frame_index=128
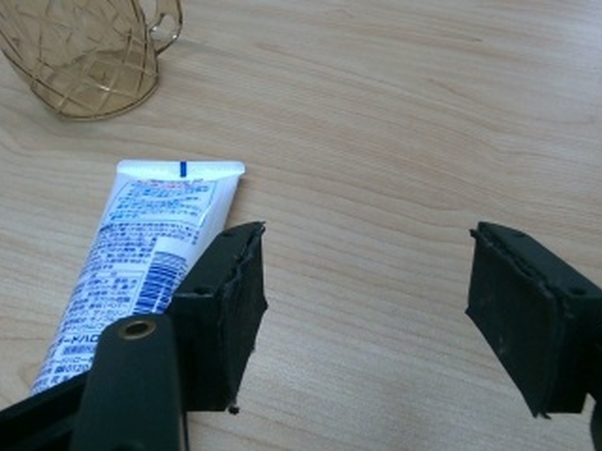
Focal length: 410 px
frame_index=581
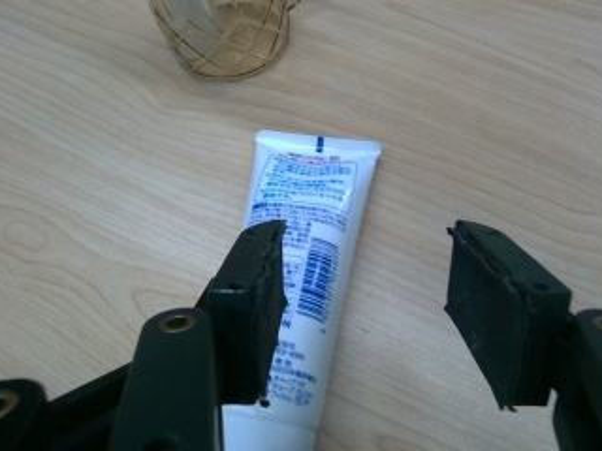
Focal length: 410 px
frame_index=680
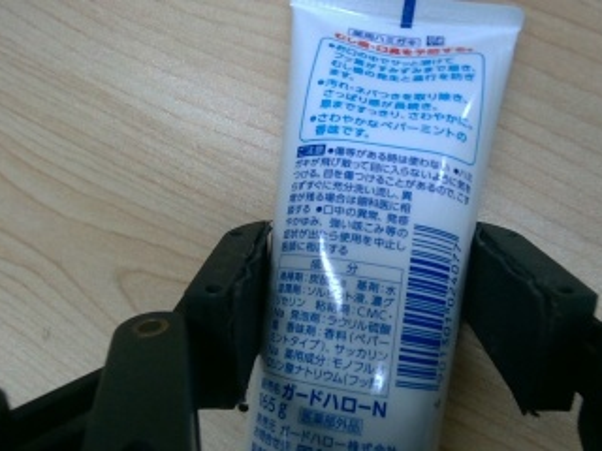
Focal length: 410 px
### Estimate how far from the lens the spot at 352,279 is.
0.080 meters

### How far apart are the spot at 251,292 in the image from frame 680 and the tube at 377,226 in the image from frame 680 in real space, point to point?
0.028 meters

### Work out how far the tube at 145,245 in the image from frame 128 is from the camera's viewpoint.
0.154 meters

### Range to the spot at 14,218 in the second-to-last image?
0.208 meters

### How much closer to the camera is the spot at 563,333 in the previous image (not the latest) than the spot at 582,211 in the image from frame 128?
0.118 meters

